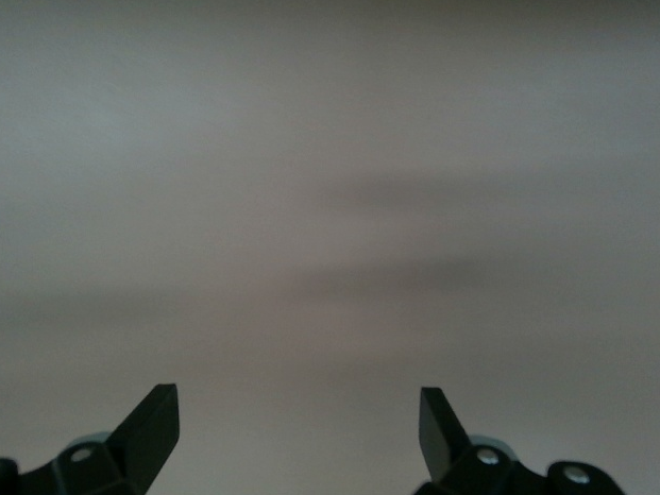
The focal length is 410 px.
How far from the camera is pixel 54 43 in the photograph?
13.93 inches

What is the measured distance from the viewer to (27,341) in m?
0.42

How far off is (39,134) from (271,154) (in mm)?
210

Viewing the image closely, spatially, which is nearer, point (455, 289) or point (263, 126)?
point (263, 126)

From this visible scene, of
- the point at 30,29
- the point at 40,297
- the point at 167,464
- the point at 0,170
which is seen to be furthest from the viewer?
the point at 167,464

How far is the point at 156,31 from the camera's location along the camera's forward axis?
1.174 feet

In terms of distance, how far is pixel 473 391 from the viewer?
0.47 m

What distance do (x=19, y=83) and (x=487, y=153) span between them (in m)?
0.43

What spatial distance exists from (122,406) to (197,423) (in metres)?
0.08

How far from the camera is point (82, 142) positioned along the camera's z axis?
1.232 ft

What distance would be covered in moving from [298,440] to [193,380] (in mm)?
138

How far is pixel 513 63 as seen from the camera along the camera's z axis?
0.39m

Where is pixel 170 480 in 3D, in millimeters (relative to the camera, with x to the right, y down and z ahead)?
(-184, 270, 472)

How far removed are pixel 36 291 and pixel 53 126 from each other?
162 mm

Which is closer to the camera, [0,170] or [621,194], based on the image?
[0,170]

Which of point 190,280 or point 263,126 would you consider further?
point 190,280

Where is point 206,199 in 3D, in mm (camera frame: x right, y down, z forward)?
(-119, -47, 396)

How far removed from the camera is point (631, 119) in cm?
40.8

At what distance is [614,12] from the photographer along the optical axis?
1.253 feet

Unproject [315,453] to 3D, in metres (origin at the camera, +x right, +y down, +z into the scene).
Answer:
(-0.017, 0.239, 0.476)

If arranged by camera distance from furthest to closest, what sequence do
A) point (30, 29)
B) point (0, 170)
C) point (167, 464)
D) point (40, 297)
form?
1. point (167, 464)
2. point (40, 297)
3. point (0, 170)
4. point (30, 29)

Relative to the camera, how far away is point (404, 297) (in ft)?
1.42

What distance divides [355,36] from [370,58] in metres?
0.02
